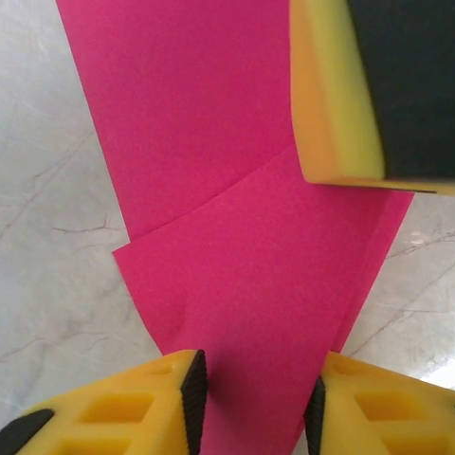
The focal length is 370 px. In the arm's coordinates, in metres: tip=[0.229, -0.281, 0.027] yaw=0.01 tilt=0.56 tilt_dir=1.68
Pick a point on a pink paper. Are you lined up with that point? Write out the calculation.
Pink paper: pixel (249, 280)
Spot straight below the gripper: (252, 369)
Offset right in the image ≈ -0.001 m
Offset up in the image ≈ 0.023 m
Image right, in the arm's axes = (cos(yaw), sin(yaw)) = (cos(0.01), sin(0.01)) = (1.000, 0.010)
Image up, in the arm's axes = (-sin(yaw), cos(yaw)) = (-0.010, 1.000)
Move = offset right × image right + offset up × image up = -0.001 × (1.000, 0.010) + 0.023 × (-0.010, 1.000) = (-0.001, 0.023) m
Target = tip + move = (0.229, -0.281) + (-0.001, 0.023) = (0.228, -0.258) m
Distance to move = √((-0.001)² + 0.023²) = 0.023 m
Lined up (within 0.02 m)? 0.023 ≥ 0.02, so no
